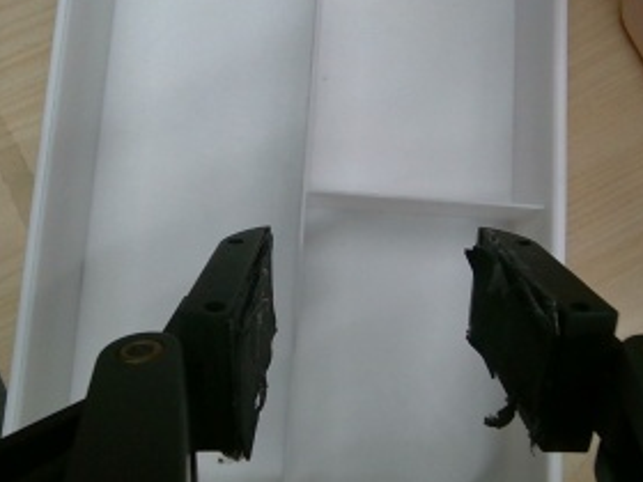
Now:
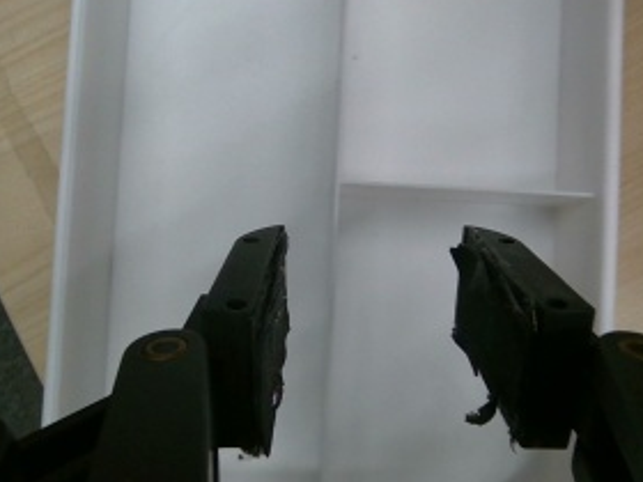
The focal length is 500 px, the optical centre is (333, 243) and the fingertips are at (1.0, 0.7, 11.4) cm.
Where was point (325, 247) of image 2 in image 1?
[293, 255]
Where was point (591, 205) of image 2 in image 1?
[542, 217]
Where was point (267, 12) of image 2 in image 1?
[242, 35]
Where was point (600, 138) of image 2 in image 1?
[548, 155]
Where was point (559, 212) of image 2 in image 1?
[514, 225]
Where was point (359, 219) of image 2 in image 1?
[325, 229]
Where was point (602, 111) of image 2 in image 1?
[550, 130]
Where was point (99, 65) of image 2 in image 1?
[80, 77]
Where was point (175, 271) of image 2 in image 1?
[146, 284]
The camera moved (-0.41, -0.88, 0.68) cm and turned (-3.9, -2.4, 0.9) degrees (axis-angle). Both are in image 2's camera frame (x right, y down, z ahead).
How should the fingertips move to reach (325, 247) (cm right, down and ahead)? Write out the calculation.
Same point in image 1: (293, 255)
Lens distortion: small
With the camera's turn undone = (293, 255) rotated by (3.9, 2.4, -0.9) degrees = (314, 221)
Parallax in y = 221 - 247 = -26 px
Pixels from centre = 221 - 243 = -22 px
Depth = (focal length * move down - pixels from centre * move ahead) / parallax = (500 * (-0.88) - (-22) * 0.68) / (-26) = (-440 - (-14.96)) / (-26) = -425.04 / (-26) = 16.3 cm
Right of the camera = (x - centre x) * depth / focal length = (325 - 333) * 16.3 / 500 = -0.3 cm
Down from the camera = (y - centre y) * depth / focal length = (247 - 243) * 16.3 / 500 = 0.1 cm
Offset = (right, down, depth) - fingertips = (-0.3, 0.1, 16.3) - (1.0, 0.7, 11.4) = (-1.3, -0.6, 4.9) cm
Between the fingers? no
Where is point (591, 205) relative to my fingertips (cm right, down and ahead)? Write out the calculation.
Same point in image 1: (542, 217)
Lens distortion: small
With the camera's turn undone = (542, 217) rotated by (3.9, 2.4, -0.9) degrees = (568, 178)
Parallax in y = 178 - 205 = -27 px
Pixels from centre = 178 - 243 = -65 px
Depth = (focal length * move down - pixels from centre * move ahead) / parallax = (500 * (-0.88) - (-65) * 0.68) / (-27) = (-440 - (-44.2)) / (-27) = -395.8 / (-27) = 14.7 cm
Right of the camera = (x - centre x) * depth / focal length = (591 - 333) * 14.7 / 500 = 7.6 cm
Down from the camera = (y - centre y) * depth / focal length = (205 - 243) * 14.7 / 500 = -1.1 cm
Offset = (right, down, depth) - fingertips = (7.6, -1.1, 14.7) - (1.0, 0.7, 11.4) = (6.6, -1.8, 3.3) cm
Between the fingers? no
